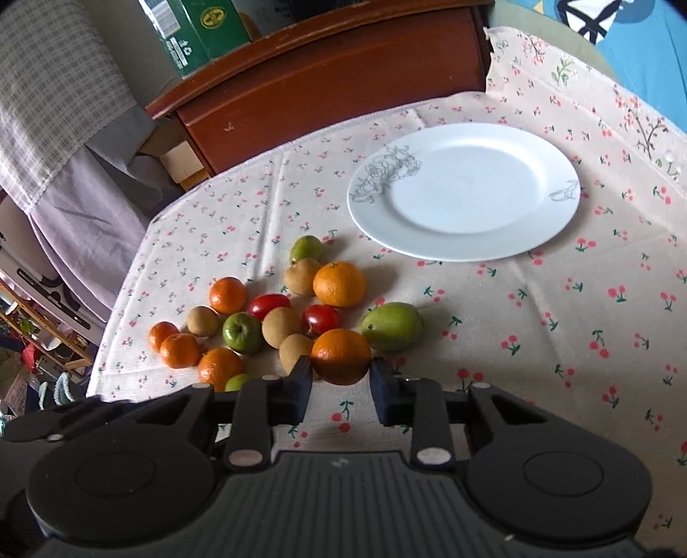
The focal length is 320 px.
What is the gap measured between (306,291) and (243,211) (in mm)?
185

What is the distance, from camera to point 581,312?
0.15 meters

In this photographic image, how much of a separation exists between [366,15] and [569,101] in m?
0.24

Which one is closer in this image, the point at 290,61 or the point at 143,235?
the point at 290,61

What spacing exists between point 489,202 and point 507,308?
0.10 meters

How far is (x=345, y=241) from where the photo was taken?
0.862 ft

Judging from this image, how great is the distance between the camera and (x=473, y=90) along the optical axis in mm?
357

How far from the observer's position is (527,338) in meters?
0.15

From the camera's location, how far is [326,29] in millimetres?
285

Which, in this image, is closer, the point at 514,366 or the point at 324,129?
the point at 514,366

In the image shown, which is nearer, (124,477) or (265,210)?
(124,477)

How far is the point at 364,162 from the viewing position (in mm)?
302

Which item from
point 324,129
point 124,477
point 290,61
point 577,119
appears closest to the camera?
point 124,477

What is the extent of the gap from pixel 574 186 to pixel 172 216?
0.51m

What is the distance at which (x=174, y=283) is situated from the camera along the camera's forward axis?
31.9cm

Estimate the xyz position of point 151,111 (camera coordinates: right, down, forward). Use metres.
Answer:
(-0.265, -0.250, 0.344)

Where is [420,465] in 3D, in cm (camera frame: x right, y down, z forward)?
(1.6, 3.5, 5.5)

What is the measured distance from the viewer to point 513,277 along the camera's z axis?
183 millimetres

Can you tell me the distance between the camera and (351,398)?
0.572 ft

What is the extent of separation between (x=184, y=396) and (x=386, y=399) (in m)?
0.06

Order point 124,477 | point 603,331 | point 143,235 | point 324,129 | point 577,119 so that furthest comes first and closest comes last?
point 143,235 > point 324,129 > point 577,119 > point 603,331 > point 124,477

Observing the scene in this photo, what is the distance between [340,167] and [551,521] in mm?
355

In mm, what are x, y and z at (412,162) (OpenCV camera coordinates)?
(73, -126, 295)
